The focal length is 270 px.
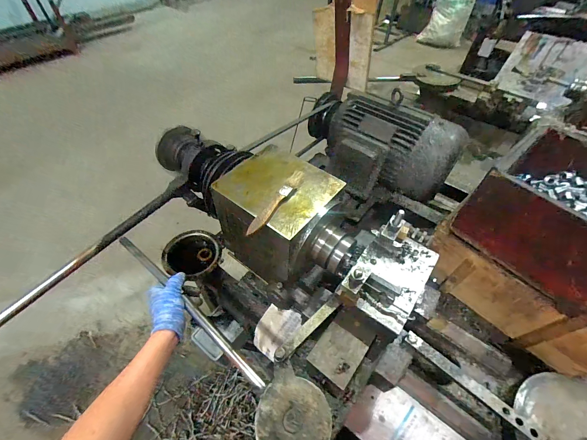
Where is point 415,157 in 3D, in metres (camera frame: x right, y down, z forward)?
(0.268, -0.137, 0.601)

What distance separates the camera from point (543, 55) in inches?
79.42

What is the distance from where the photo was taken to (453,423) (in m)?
0.405

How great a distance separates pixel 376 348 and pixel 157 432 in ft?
3.510

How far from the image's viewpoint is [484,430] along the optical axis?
0.388 metres

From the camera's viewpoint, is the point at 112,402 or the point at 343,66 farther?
the point at 343,66

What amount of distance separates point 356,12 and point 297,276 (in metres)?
0.689

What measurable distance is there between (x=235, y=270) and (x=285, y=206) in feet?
1.052

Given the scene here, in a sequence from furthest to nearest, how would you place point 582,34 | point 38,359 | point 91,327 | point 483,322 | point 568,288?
point 582,34 > point 91,327 > point 38,359 > point 483,322 > point 568,288

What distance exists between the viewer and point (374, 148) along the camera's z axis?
59.4 centimetres

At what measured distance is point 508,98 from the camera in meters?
0.904

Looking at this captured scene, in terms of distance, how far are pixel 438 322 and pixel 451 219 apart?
0.204m

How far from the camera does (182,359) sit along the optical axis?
46.95 inches

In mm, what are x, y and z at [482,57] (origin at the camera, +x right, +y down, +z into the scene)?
(1524, -1309, 2202)

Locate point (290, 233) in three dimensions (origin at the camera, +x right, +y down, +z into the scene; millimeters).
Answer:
(-4, 19, 394)

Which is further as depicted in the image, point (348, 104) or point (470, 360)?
point (348, 104)

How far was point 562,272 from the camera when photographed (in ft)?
1.462

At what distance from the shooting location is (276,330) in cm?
58.1

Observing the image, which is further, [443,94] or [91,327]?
[91,327]

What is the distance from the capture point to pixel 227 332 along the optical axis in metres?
0.650

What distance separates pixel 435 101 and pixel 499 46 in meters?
1.616

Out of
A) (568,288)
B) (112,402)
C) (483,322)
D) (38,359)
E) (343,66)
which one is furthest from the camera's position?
(38,359)

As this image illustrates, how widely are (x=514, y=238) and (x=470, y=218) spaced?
0.076 meters
